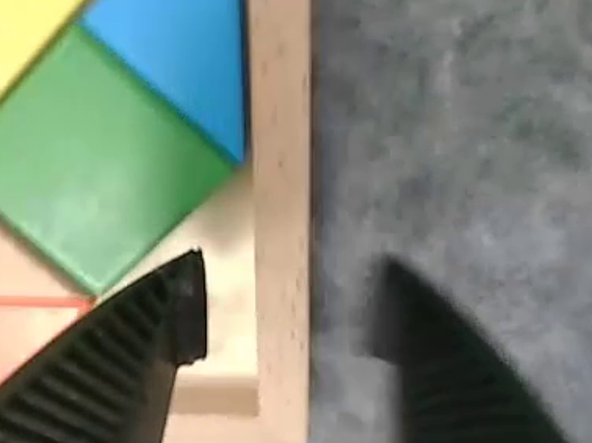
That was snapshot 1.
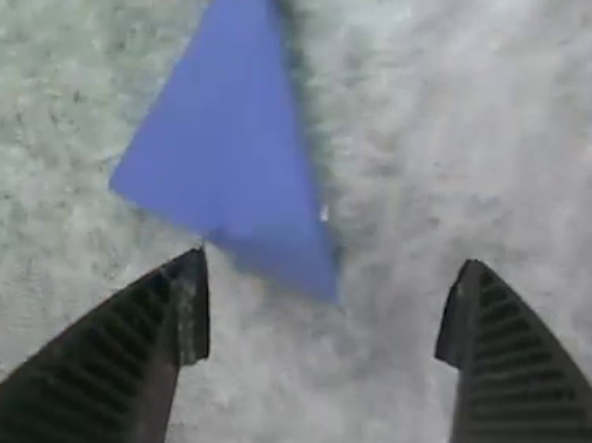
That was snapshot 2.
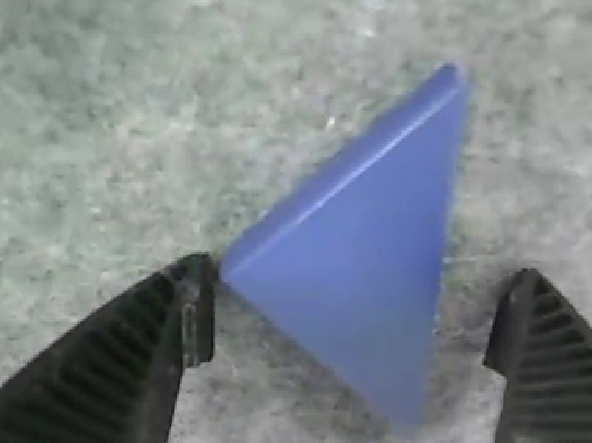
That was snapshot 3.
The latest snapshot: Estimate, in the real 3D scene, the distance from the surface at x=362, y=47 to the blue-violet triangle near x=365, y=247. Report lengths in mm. 35
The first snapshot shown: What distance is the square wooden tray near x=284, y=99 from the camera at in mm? 122
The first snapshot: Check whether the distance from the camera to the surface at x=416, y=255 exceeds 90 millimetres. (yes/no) Yes.
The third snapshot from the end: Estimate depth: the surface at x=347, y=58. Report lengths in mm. 122
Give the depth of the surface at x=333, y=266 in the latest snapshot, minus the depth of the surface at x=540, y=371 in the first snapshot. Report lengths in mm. -26
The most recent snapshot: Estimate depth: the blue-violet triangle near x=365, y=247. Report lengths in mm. 123
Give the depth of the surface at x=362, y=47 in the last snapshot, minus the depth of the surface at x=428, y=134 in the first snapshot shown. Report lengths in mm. -20
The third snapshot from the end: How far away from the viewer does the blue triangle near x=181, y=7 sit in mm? 117
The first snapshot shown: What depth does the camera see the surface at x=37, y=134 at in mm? 127
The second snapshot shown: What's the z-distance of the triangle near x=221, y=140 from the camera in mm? 126
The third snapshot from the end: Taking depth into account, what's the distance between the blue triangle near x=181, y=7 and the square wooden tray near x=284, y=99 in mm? 24
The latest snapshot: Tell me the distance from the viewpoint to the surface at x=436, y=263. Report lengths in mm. 126
